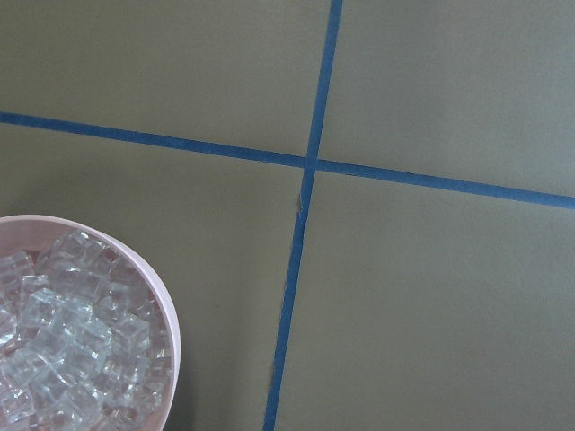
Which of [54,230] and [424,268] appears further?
[424,268]

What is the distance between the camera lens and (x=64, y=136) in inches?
14.93

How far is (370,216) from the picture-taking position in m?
0.369

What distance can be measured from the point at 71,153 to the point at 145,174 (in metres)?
0.072

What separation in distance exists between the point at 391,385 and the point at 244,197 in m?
0.211

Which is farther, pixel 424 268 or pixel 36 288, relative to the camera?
pixel 424 268

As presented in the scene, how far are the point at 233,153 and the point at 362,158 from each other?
0.116 m

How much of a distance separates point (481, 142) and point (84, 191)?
359 millimetres

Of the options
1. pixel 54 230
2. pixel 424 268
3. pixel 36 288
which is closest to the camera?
pixel 54 230

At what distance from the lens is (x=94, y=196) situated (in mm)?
377

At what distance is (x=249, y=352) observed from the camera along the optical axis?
37.0 centimetres

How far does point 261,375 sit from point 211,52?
0.964 feet

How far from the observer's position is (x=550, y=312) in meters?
0.363

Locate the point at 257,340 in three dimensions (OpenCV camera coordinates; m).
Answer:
(-0.028, 0.113, 0.370)

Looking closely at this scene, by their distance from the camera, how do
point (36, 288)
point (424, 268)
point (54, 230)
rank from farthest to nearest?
point (424, 268) → point (36, 288) → point (54, 230)

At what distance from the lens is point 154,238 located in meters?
0.375

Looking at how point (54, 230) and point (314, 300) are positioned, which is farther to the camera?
point (314, 300)

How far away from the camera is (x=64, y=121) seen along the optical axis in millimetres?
379

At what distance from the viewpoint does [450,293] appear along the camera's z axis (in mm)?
366

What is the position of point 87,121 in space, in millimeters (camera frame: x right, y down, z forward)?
(-183, -85, 379)

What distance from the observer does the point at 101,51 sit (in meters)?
0.380

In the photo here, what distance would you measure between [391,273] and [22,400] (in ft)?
1.014

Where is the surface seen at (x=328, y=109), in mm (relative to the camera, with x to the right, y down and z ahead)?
(36, -94, 372)
